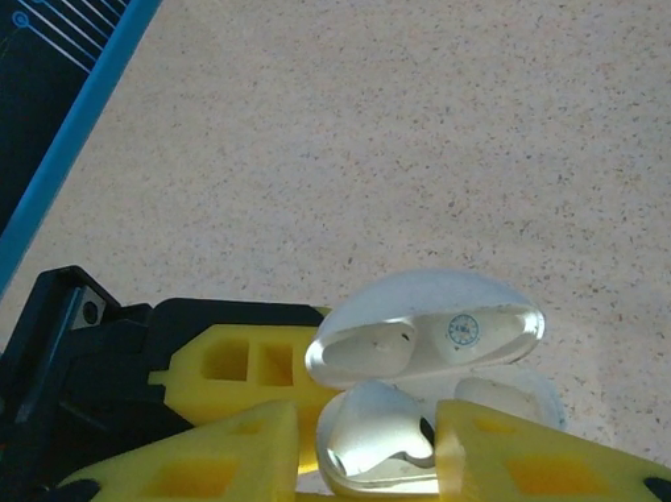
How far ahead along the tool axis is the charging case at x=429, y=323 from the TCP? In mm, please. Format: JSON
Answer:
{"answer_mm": 13}
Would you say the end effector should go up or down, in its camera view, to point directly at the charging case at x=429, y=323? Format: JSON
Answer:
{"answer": "up"}
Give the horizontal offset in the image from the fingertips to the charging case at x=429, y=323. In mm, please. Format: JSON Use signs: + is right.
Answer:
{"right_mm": 12}
